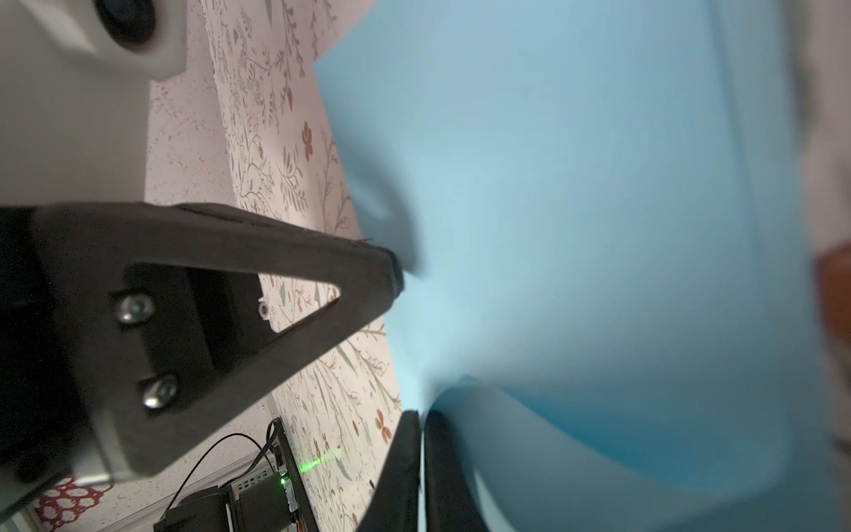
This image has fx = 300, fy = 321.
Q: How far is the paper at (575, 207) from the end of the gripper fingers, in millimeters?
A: 79 mm
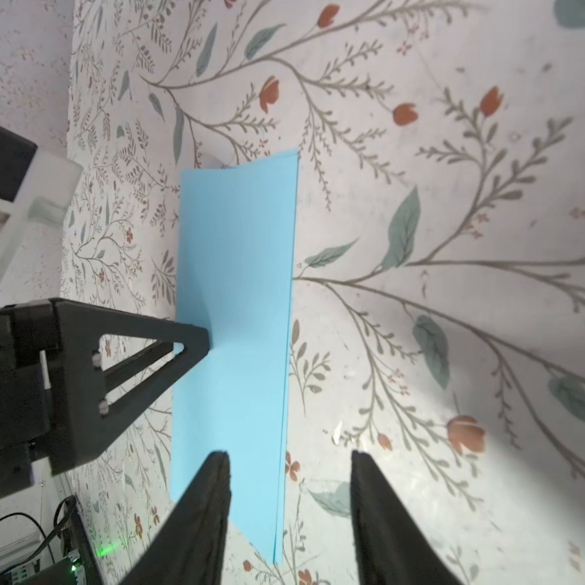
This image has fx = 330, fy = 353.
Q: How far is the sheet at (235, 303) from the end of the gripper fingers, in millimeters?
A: 109 mm
